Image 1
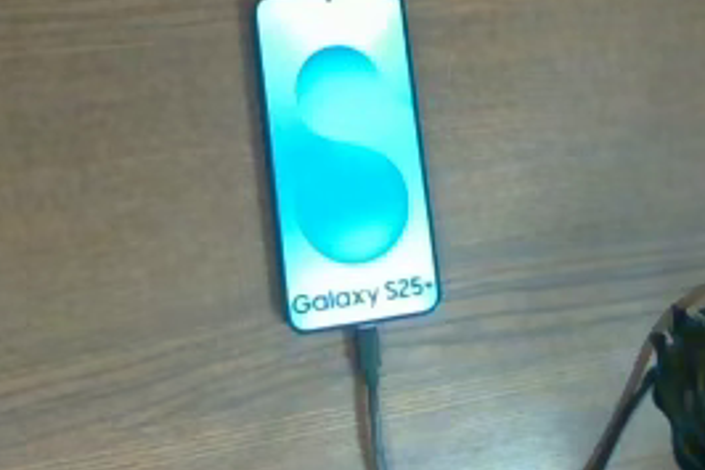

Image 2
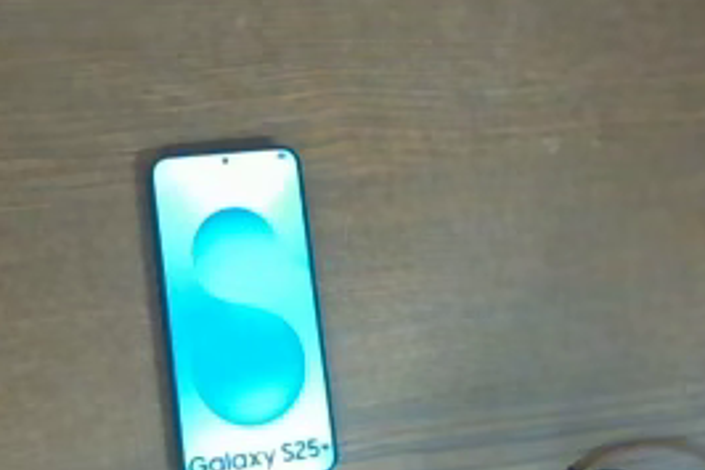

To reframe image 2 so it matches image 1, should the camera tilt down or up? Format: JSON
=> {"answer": "down"}
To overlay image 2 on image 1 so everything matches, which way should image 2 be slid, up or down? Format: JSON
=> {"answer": "up"}
